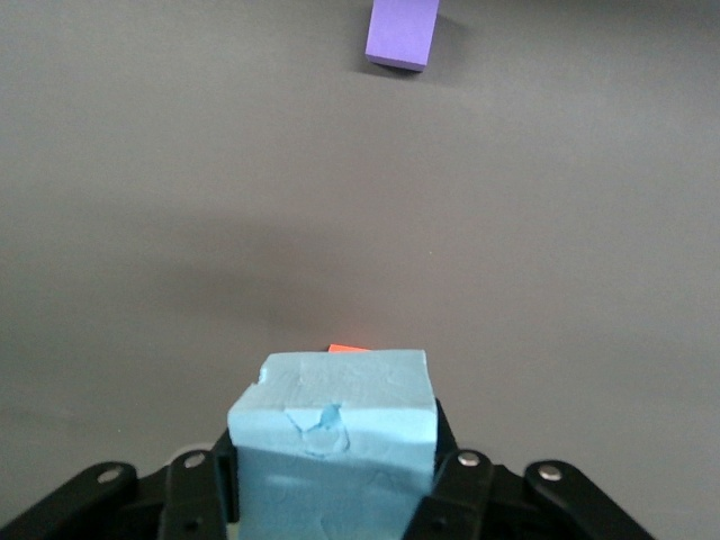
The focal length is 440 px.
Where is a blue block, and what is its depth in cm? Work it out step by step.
Position in the image: (333, 432)
Opposite edges: (234, 444), (435, 444)
Size in pixels = 435 - 234 = 201 px
Physical size ≈ 6.2 cm
Depth = focal length · physical size / size in pixels = 440 · 6.2 / 201 = 13.6 cm
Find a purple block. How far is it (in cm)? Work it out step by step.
Position in the image: (401, 23)
Opposite edges: (370, 25), (431, 36)
Size in pixels = √((431 - 370)² + (36 - 25)²) = 62 px
Physical size ≈ 5.9 cm
Depth = focal length · physical size / size in pixels = 440 · 5.9 / 62 = 41.9 cm
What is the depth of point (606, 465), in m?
0.617
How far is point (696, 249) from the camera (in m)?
0.514
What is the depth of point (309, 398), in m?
0.138
